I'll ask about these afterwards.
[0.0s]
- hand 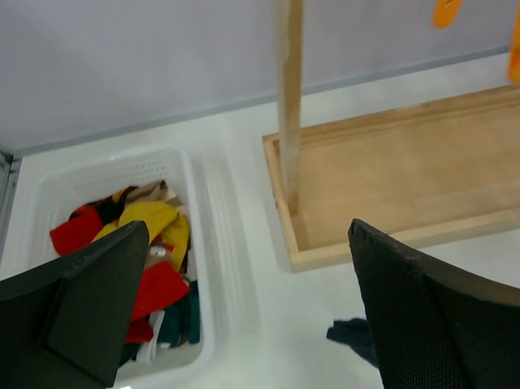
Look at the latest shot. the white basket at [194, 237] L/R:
left
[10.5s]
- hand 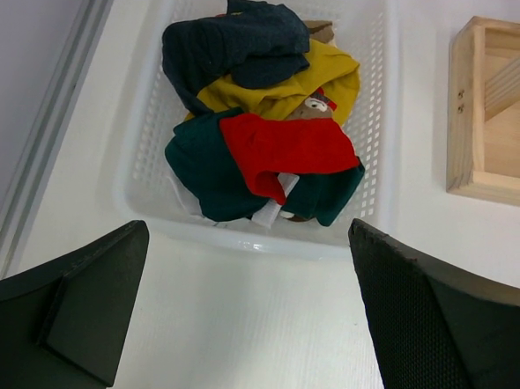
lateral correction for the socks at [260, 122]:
right 1.4 cm
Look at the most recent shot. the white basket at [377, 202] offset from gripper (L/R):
right 12.7 cm
